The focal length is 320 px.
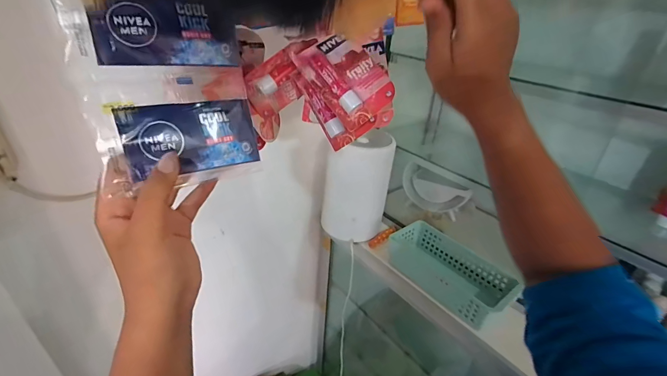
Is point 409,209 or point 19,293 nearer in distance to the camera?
point 19,293

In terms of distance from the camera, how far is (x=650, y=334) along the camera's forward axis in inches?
10.75

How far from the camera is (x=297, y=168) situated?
891 mm

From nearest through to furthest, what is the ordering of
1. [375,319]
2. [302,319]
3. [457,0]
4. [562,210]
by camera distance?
[457,0]
[562,210]
[302,319]
[375,319]

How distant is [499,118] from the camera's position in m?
0.307

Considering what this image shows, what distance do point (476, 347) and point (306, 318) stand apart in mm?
689

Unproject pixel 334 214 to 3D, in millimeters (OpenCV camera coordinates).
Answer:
(3, 74, 894)

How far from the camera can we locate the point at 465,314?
689mm

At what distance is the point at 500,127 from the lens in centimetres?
31.5

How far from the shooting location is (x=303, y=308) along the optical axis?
1.193 metres

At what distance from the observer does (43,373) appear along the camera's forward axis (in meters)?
0.544

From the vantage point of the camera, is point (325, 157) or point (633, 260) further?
point (325, 157)

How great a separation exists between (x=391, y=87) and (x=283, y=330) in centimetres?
114.2

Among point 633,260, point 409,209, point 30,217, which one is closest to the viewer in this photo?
point 633,260

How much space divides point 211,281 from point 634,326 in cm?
101.4

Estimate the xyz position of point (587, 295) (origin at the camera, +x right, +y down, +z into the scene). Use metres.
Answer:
(0.246, 0.103, 0.313)

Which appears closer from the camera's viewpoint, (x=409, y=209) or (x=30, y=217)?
(x=30, y=217)

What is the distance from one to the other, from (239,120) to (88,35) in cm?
12.3

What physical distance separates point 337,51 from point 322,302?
0.972 m

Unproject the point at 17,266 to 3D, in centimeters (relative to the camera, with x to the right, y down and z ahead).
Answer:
(-57.3, 14.3, 58.8)

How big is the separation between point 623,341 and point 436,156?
0.929 metres

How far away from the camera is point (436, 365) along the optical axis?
4.350ft

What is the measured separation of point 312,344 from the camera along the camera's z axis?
126.2 cm
